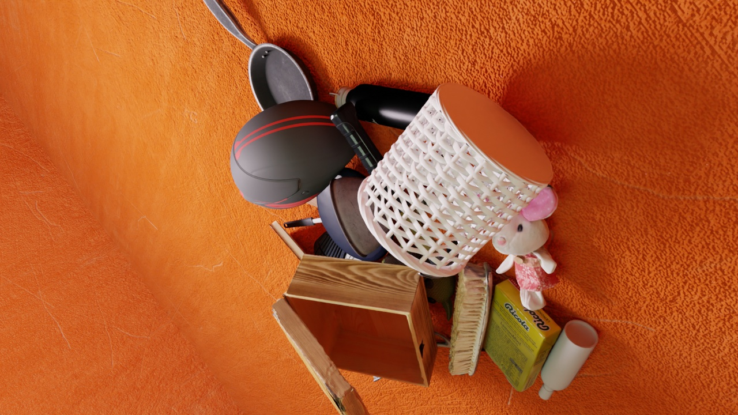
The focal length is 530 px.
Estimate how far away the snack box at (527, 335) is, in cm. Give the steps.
Edge pixels: (494, 289), (555, 343)
True span parallel to the image plane ≈ 14.0 cm
Apparent span = √((555 − 494)² + (343 − 289)²) = 81 px
Distance = focal length × true span / apparent span = 530 × 14.0 / 81 = 91.6 cm
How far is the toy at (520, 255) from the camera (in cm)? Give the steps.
Edge pixels: (543, 188), (543, 307)
True span parallel to the image plane ≈ 17.7 cm
Apparent span = 307 − 188 = 119 px
Distance = focal length × true span / apparent span = 530 × 17.7 / 119 = 78.8 cm
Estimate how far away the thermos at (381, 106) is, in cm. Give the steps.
Edge pixels: (333, 94), (420, 109)
True span parallel to the image plane ≈ 14.2 cm
Apparent span = √((420 − 333)² + (109 − 94)²) = 88 px
Distance = focal length × true span / apparent span = 530 × 14.2 / 88 = 85.5 cm
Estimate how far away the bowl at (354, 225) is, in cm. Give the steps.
Edge pixels: (343, 177), (366, 255)
True span parallel to the image plane ≈ 13.9 cm
Apparent span = √((366 − 343)² + (255 − 177)²) = 81 px
Distance = focal length × true span / apparent span = 530 × 13.9 / 81 = 91.0 cm
